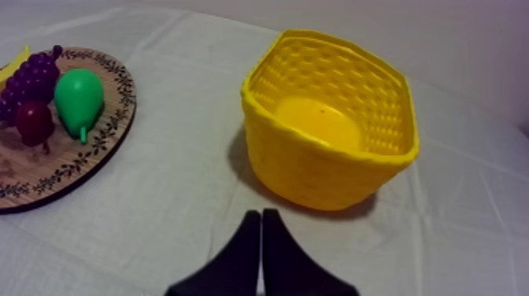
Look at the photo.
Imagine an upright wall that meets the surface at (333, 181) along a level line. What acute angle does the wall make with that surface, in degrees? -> 9
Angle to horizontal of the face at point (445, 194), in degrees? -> 0
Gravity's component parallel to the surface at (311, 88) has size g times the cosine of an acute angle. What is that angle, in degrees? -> 14
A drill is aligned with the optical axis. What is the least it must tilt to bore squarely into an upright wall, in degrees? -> 45
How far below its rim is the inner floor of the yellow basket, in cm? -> 10.7
